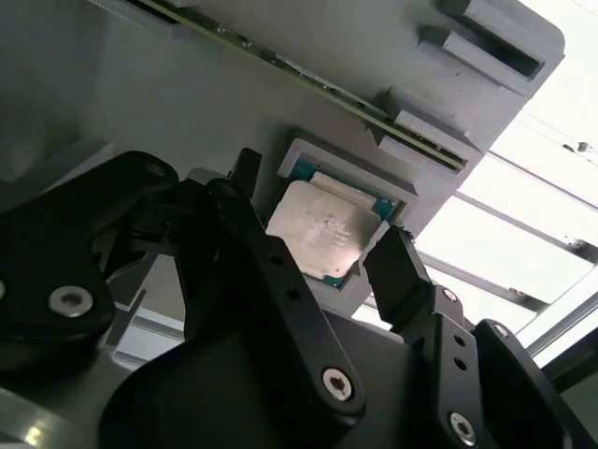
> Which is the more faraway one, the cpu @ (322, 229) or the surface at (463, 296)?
the surface at (463, 296)
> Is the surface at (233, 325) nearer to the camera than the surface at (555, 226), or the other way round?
the surface at (233, 325)
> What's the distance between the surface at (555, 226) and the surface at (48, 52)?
23.5 cm
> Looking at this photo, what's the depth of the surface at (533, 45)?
11.1 cm
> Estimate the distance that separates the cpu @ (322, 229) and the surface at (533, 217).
10.5 cm
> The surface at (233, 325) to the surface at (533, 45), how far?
11.8 cm
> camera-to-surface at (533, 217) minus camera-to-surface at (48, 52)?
3.8 cm
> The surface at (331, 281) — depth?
17.9 cm
